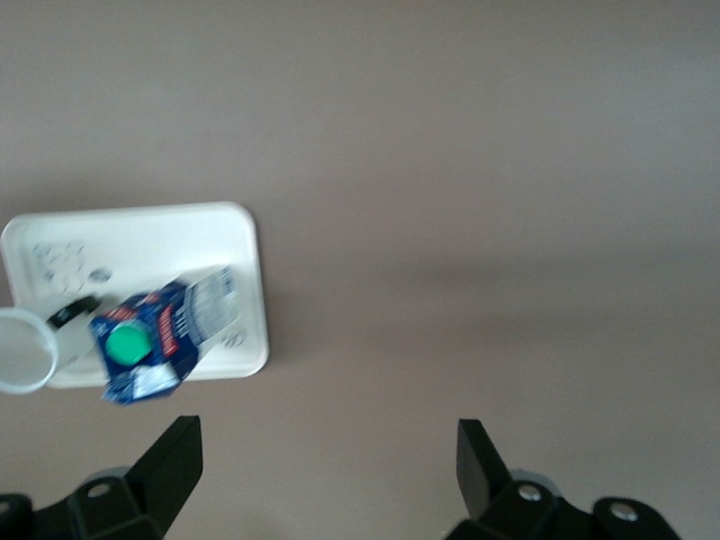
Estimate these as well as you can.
how much further forward from the gripper tips to the cup at [56, 340]
Answer: Close to 29.8 centimetres.
What is the Euclidean distance from the gripper fingertips to the green cap at [128, 343]?
Answer: Approximately 27.8 centimetres.
Sideways move to line up with the cup at [56, 340], please.
Answer: I'd say 31.5 centimetres to the left.
